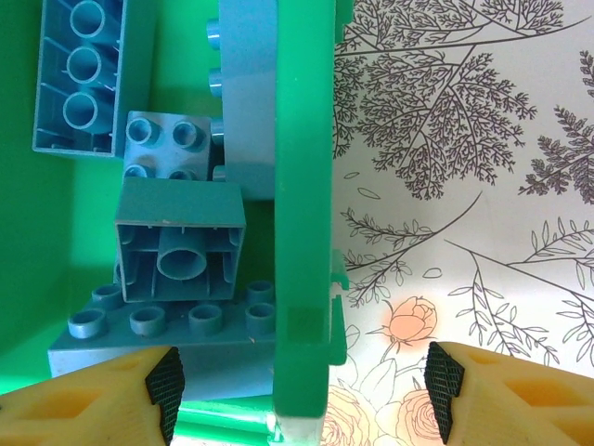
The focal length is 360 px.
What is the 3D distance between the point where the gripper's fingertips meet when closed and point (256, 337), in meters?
0.01

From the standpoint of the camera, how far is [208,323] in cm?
9.9

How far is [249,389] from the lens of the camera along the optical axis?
102 millimetres

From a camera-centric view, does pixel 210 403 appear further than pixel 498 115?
No

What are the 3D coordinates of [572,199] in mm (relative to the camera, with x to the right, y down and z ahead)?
(100, -9, 131)

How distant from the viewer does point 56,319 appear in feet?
0.47

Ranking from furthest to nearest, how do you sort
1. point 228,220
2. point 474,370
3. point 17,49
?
point 17,49, point 228,220, point 474,370

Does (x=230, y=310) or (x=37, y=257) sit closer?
(x=230, y=310)

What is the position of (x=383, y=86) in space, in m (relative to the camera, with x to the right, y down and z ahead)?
(0.032, -0.052, 0.139)

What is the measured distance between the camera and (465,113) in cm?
13.5

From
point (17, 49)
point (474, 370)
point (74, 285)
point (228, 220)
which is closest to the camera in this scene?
point (474, 370)

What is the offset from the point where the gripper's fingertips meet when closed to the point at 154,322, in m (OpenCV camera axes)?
(-0.040, -0.009, 0.004)

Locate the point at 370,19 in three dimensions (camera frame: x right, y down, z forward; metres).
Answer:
(0.027, -0.078, 0.138)

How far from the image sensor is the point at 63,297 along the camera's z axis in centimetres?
14.6

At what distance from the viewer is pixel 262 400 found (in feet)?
0.34

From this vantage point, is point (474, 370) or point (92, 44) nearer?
point (474, 370)

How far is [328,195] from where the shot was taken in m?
0.06

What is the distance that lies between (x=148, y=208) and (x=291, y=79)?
0.164 ft

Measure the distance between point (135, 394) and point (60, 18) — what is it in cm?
13.2

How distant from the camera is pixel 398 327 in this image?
0.460 ft

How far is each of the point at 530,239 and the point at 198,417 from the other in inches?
5.21

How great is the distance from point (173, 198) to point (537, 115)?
5.14 inches

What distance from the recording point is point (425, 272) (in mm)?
138

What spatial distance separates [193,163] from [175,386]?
0.07m

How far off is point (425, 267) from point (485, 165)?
0.04 meters

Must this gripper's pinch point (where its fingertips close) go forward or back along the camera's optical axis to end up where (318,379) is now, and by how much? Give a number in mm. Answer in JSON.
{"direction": "back", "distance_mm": 26}

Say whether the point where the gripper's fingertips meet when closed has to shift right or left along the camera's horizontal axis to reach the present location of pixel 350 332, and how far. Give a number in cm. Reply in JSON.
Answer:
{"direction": "right", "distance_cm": 1.9}
